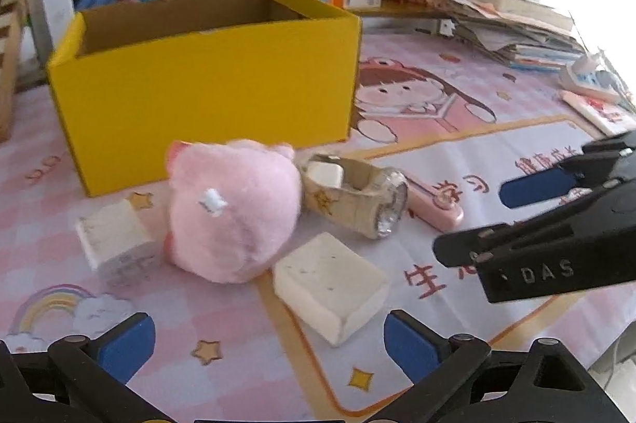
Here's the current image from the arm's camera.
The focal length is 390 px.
From the yellow box at (259,62), how far is the white sponge block at (326,284), in centimeters?
Answer:
around 16.7 centimetres
between the pink plush and the yellow box which is further from camera
Answer:
the yellow box
width of the white sponge block at (326,284), in centimeters?
Answer:
around 5.6 centimetres
